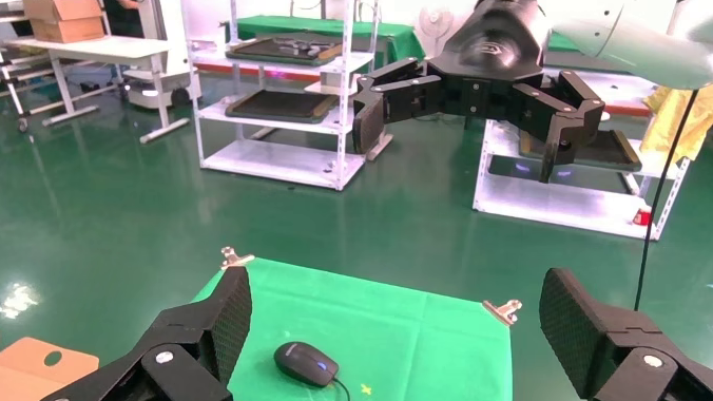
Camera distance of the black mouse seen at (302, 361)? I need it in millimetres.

701 mm

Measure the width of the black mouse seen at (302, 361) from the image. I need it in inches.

2.1 in

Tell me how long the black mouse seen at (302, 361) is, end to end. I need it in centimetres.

9.7 cm

